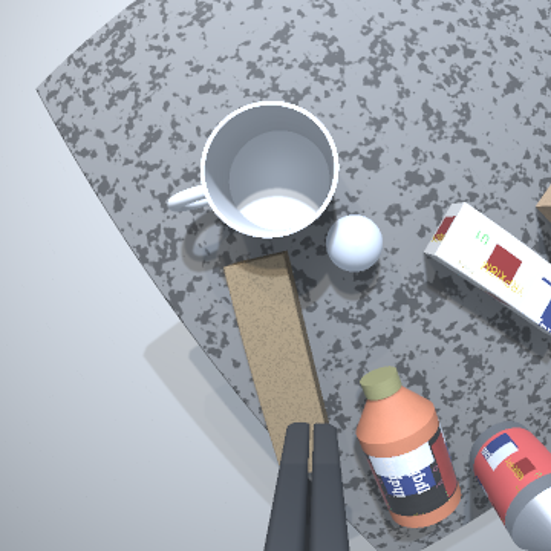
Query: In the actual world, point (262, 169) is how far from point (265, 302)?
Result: approximately 10.8cm
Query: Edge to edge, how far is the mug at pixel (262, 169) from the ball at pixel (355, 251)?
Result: approximately 1.2cm
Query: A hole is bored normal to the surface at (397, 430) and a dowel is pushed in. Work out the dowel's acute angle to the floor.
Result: approximately 53 deg
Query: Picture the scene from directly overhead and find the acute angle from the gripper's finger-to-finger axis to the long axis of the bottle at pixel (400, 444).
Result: approximately 66 deg
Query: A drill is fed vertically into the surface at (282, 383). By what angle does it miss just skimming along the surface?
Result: approximately 90 deg
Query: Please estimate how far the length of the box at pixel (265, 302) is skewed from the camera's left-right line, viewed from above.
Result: approximately 76 deg
